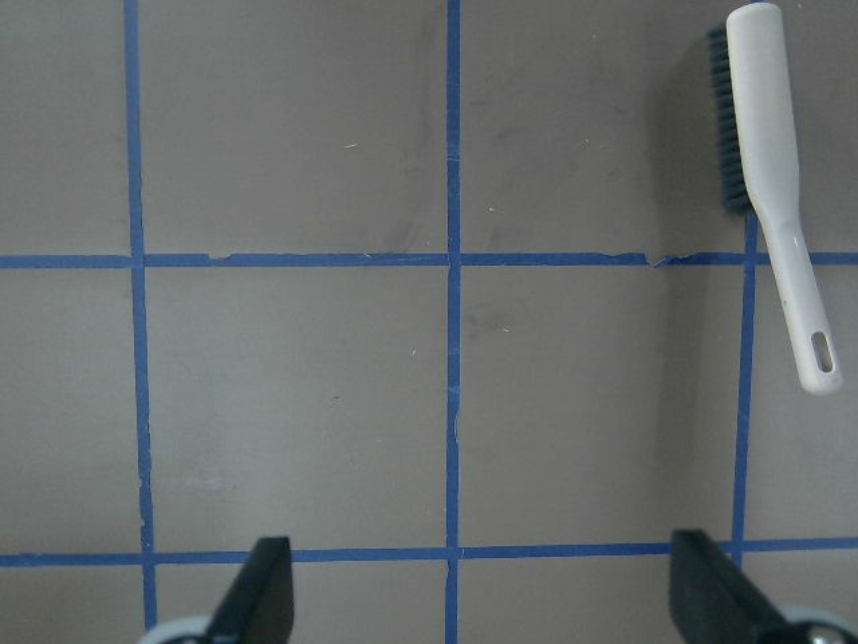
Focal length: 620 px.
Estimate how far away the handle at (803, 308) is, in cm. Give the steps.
True size ≈ 12.5 cm
Edge pixels: (781, 217), (824, 393)
Size in the image = √((824 − 781)² + (393 − 217)²) = 181 px
Depth = focal length × true size / size in the image = 620 × 12.5 / 181 = 42.8 cm
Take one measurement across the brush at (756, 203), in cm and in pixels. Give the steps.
True size ≈ 5.5 cm
Edge pixels: (728, 208), (798, 197)
Size in the image = √((798 − 728)² + (208 − 197)²) = 71 px
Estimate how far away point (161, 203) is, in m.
0.47
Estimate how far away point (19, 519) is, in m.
0.49
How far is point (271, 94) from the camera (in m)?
0.47
